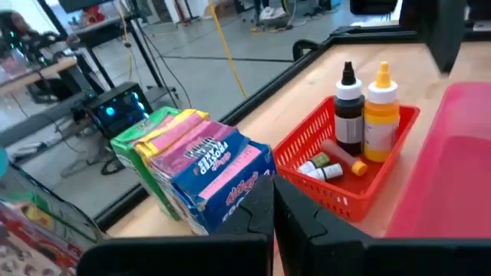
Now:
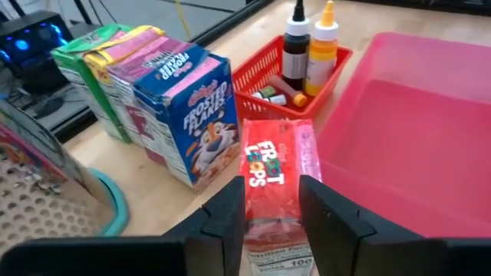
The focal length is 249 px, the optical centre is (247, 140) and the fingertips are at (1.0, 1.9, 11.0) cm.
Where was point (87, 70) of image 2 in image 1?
[137, 158]
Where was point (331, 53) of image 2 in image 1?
[391, 115]
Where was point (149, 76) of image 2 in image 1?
[187, 171]
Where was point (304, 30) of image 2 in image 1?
[357, 93]
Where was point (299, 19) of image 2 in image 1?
[349, 83]
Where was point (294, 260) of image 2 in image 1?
out of view
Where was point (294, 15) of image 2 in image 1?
[343, 79]
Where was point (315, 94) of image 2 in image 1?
[378, 161]
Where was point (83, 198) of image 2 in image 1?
out of view
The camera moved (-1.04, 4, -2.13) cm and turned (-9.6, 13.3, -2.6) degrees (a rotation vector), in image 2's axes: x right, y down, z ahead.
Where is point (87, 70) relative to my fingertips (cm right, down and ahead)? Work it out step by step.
In image 1: (137, 158)
Lens distortion: small
Without the rotation = (137, 158) rotated by (9.6, -13.3, 2.6) degrees = (58, 108)
Parallax in y = 108 - 70 = 38 px
Pixels from centre = 108 - 140 = -32 px
Depth = (focal length * move down - pixels from centre * move ahead) / parallax = (249 * 4 - (-32) * (-2.13)) / 38 = (996 - 68.16) / 38 = 927.84 / 38 = 24.4 cm
Right of the camera: about -15.9 cm
Down from the camera: about -6.9 cm
Offset = (right, down, depth) - fingertips = (-15.9, -6.9, 24.4) - (1.0, 1.9, 11.0) = (-16.9, -8.8, 13.4) cm
Would the fingertips close on that exact spot? no
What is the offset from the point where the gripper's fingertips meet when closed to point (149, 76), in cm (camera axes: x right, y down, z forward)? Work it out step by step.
In image 1: (187, 171)
Lens distortion: small
Without the rotation = (187, 171) rotated by (9.6, -13.3, 2.6) degrees = (121, 125)
Parallax in y = 125 - 76 = 49 px
Pixels from centre = 125 - 140 = -15 px
Depth = (focal length * move down - pixels from centre * move ahead) / parallax = (249 * 4 - (-15) * (-2.13)) / 49 = (996 - 31.95) / 49 = 964.05 / 49 = 19.7 cm
Right of the camera = (x - centre x) * depth / focal length = (149 - 247) * 19.7 / 249 = -7.8 cm
Down from the camera = (y - centre y) * depth / focal length = (76 - 140) * 19.7 / 249 = -5.1 cm
Offset = (right, down, depth) - fingertips = (-7.8, -5.1, 19.7) - (1.0, 1.9, 11.0) = (-8.8, -7.0, 8.7) cm
Would the fingertips close on that exact spot? no
